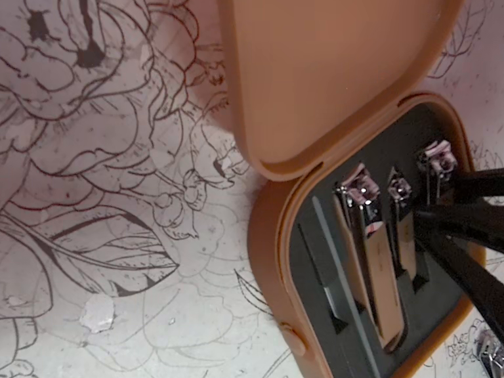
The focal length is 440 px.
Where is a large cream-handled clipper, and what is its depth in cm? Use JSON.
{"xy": [373, 277], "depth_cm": 18.2}
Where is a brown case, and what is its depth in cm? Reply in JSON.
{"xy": [307, 58], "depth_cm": 14.8}
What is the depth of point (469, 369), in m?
0.255
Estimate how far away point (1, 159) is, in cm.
12.7
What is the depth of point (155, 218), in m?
0.151
